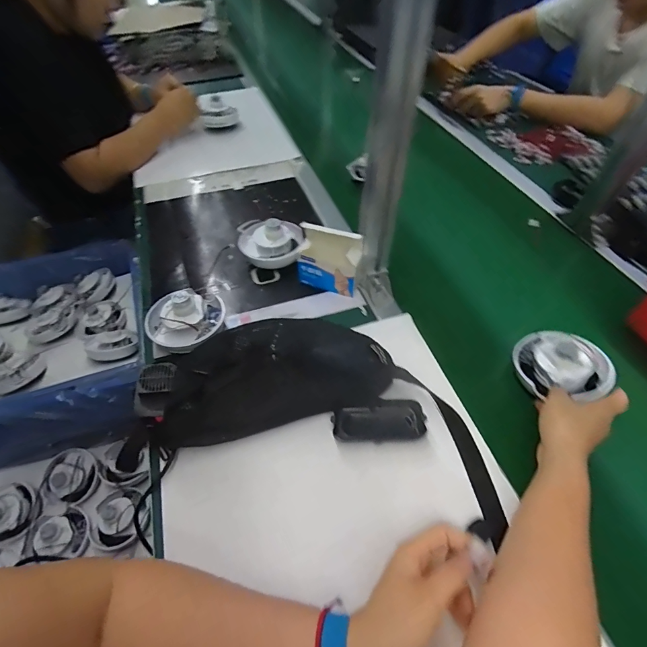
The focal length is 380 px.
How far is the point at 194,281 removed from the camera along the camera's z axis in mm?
677

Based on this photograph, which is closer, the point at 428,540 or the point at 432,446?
the point at 428,540

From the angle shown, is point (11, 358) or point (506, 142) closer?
point (11, 358)

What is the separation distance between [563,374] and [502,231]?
0.966 feet

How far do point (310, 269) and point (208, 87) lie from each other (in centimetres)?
110.8

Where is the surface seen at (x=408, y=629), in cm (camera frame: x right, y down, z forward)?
(6.4, 23.0, 28.8)

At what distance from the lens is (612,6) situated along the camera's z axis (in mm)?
1002

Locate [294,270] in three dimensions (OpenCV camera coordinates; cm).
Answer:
(-5.1, -9.3, 66.7)

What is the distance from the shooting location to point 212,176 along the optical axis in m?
0.92

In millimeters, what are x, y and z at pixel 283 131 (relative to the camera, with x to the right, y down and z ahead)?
(-166, -796, 1589)

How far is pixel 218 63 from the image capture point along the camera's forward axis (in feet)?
4.76

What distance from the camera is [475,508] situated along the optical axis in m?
0.41

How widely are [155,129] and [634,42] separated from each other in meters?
1.30

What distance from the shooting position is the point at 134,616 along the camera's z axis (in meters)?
0.31

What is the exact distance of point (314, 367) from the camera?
481mm

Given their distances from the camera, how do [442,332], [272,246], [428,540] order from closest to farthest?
[428,540]
[272,246]
[442,332]

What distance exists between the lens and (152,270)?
0.67 meters

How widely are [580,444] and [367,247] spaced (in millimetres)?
365

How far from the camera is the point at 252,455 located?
1.503 ft

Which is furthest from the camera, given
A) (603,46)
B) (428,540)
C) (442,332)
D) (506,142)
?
(603,46)

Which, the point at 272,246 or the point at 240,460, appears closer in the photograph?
the point at 240,460

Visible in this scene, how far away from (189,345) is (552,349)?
0.48 m

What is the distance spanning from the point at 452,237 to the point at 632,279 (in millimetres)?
332
